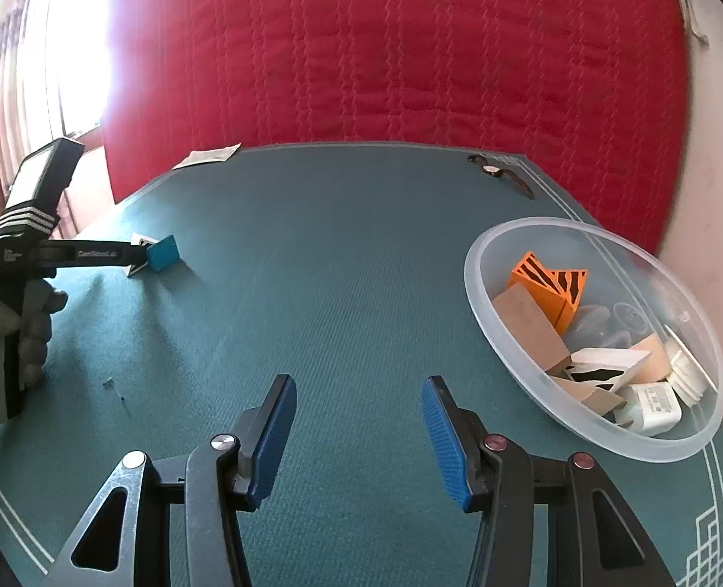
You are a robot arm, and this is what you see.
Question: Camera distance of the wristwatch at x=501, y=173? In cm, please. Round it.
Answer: Depth: 43 centimeters.

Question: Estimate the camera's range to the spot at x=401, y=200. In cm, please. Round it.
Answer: The depth is 35 centimeters.

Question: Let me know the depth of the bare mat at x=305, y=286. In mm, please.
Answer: Depth: 228 millimeters.

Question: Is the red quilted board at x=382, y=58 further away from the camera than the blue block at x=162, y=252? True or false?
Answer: true

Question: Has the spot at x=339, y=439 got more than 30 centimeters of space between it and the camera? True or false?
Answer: false

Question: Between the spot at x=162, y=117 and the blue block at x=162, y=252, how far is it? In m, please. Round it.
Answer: The distance is about 0.67 meters.

